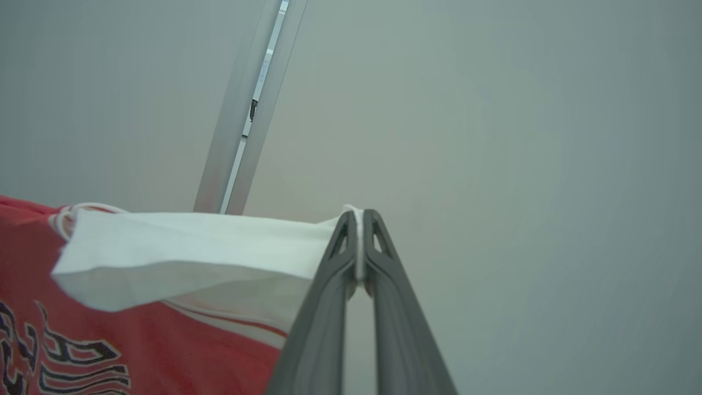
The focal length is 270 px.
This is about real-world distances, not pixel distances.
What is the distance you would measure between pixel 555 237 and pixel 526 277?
6.9 centimetres

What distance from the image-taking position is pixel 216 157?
1.254 feet

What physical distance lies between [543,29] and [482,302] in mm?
387

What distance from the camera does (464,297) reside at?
14.96 inches

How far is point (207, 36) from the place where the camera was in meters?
0.377

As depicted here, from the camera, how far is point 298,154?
37.6 centimetres

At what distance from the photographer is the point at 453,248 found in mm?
377

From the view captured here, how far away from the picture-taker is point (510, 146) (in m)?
0.367

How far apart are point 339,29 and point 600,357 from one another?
60.2 cm

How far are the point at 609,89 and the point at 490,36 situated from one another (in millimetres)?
180

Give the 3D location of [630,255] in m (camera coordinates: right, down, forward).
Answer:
(0.396, 0.083, 0.363)

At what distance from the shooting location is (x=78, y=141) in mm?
389

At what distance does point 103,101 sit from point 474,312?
62.3cm

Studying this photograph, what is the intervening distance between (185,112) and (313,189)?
0.216m

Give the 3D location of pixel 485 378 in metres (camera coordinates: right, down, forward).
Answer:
(0.197, 0.266, 0.386)

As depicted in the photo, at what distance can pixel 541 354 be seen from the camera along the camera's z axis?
0.379 m

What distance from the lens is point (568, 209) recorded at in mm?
367

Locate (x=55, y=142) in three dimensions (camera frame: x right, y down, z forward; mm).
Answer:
(-451, -83, 391)
